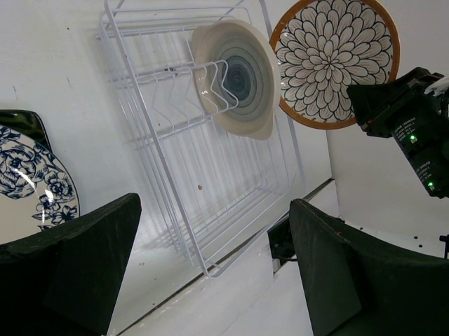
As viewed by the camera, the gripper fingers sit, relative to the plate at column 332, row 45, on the left.
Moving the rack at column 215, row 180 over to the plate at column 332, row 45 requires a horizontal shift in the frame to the right.
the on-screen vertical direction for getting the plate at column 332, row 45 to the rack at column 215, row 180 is down
